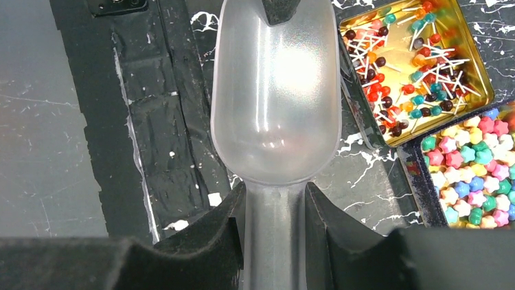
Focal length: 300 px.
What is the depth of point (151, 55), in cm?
38.2
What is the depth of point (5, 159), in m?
0.348
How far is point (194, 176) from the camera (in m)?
0.382
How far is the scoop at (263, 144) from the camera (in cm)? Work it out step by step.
Real size ~ 4.8 cm
Edge pixels: (214, 144), (337, 146)
Size in the image = sqrt((337 - 214)**2 + (146 - 144)**2) = 123 px
Distance = focal length * real size / size in the image = 300 * 4.8 / 123 = 11.7 cm
